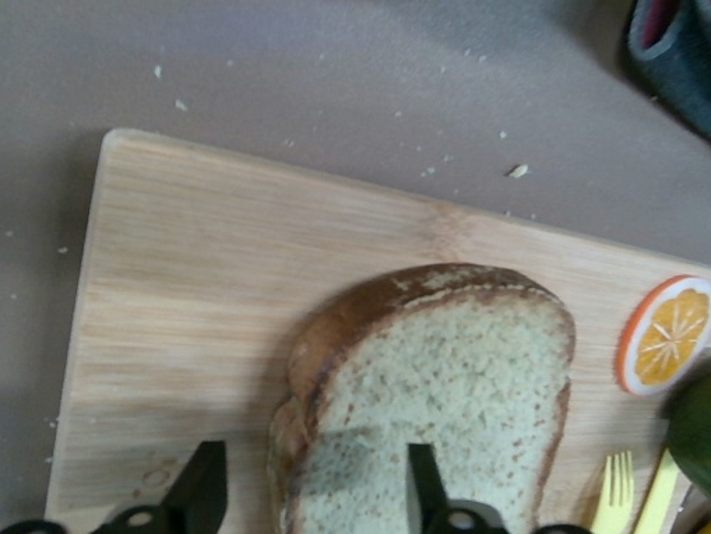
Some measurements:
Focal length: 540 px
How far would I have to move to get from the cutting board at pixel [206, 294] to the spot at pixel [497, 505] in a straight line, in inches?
5.5 inches
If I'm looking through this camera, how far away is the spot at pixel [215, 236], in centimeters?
14.2 centimeters
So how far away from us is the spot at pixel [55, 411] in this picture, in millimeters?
150 millimeters
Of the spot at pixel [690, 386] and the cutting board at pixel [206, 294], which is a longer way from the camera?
the spot at pixel [690, 386]
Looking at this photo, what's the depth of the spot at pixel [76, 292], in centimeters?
14.2 centimeters
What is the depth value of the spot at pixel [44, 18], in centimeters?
12.0 centimeters
